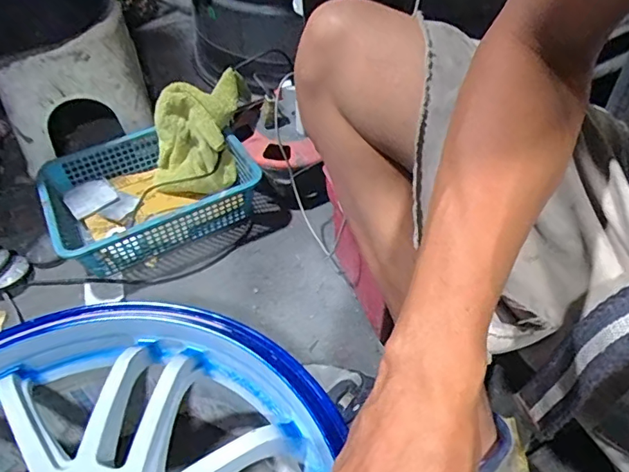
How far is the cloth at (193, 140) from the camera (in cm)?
78.5
